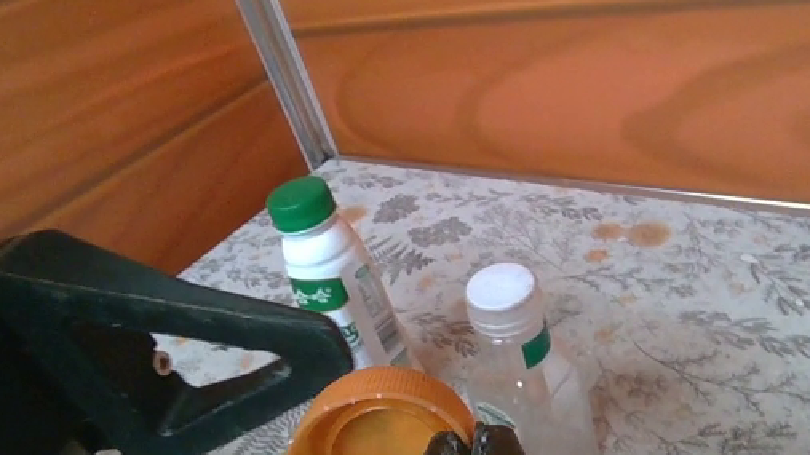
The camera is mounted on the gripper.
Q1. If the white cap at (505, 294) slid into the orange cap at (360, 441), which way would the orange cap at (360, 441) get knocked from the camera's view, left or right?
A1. Left.

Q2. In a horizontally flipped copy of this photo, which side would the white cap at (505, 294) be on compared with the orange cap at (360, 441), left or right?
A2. Left.

